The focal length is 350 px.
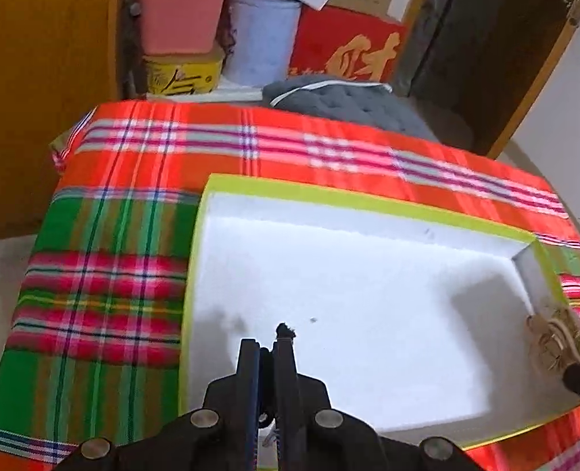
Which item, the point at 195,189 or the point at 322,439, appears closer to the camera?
the point at 322,439

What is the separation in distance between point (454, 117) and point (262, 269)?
207.3 centimetres

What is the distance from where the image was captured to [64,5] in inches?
14.05

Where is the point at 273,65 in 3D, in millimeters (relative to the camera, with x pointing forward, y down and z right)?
(882, -463, -40)

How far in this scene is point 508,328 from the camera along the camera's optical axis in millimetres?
223

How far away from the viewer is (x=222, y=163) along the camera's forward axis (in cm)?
25.3

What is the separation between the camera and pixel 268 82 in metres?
0.908

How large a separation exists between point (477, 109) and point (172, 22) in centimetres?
176.9

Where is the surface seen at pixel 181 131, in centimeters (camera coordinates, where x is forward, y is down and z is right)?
(26.7, -8.5, -8.6)

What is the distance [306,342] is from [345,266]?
0.060 meters

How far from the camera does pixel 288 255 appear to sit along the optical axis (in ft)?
0.692

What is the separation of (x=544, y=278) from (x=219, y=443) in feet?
0.959

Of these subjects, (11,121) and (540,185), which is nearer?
(540,185)

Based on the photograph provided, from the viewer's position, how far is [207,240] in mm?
200

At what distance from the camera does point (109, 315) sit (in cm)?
16.0

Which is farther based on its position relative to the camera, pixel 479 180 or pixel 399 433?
pixel 479 180

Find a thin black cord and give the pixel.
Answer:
(285, 330)

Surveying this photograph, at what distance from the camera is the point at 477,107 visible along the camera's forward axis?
5.744ft
